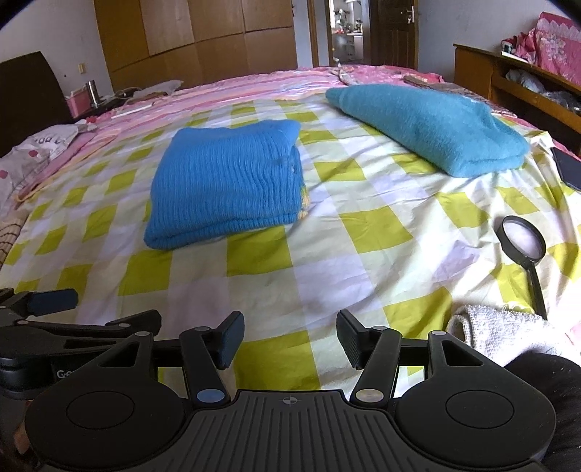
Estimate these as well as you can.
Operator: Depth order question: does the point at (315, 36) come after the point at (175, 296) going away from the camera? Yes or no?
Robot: yes
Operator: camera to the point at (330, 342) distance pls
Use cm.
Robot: 17.7
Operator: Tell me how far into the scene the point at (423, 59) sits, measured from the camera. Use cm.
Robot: 183.4
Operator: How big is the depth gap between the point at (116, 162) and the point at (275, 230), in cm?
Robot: 20.7
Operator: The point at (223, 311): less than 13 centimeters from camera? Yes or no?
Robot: no
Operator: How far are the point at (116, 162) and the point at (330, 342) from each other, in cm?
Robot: 54.6
